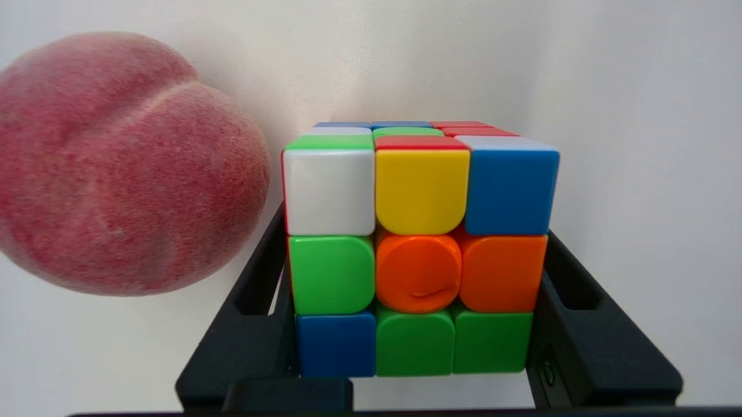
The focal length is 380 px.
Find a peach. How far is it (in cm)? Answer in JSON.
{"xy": [122, 168], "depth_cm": 8.1}
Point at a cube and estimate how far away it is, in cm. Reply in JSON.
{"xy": [417, 248], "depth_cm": 8.4}
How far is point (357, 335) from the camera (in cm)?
9.0
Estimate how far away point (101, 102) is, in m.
0.079
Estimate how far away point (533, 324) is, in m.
0.093
